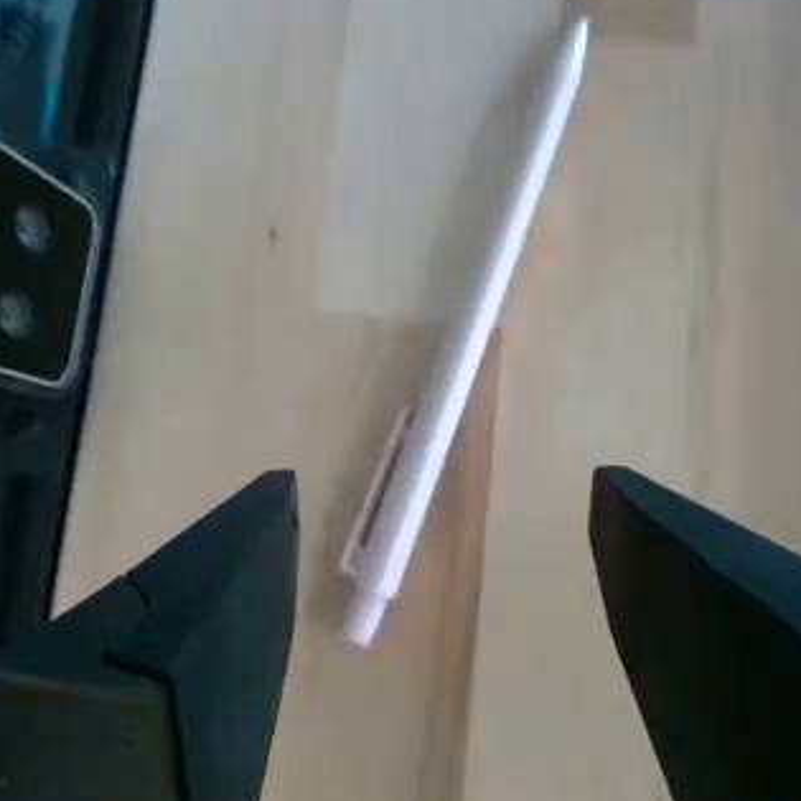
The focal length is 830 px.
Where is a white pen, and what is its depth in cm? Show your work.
Location: (390, 525)
Edges: (347, 636), (570, 30)
Span in pixels = √((570 − 347)² + (636 − 30)²) = 646 px
True span ≈ 14.4 cm
Depth = focal length × true span / span in pixels = 830 × 14.4 / 646 = 18.5 cm
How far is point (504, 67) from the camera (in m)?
0.19
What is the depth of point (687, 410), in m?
0.17
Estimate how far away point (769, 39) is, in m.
0.18
